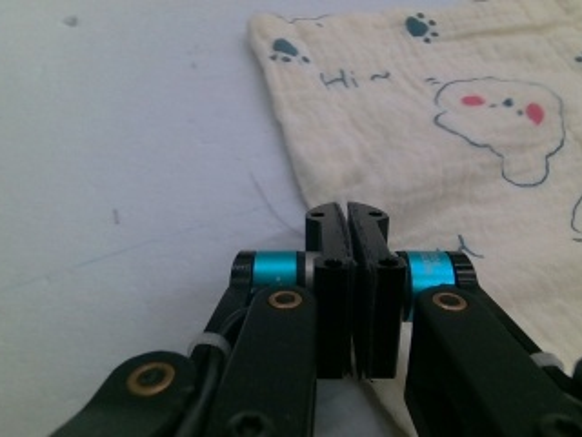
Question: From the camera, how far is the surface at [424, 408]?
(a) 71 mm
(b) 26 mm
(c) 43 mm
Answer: a

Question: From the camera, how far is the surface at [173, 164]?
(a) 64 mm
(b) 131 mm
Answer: b

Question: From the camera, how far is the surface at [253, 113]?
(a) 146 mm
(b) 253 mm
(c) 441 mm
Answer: a

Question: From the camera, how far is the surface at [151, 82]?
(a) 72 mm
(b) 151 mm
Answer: b

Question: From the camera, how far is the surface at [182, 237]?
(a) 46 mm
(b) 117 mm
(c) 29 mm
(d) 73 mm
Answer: b

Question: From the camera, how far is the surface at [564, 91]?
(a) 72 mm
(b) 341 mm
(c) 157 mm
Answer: c

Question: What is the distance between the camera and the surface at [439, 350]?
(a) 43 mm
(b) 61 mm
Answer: b

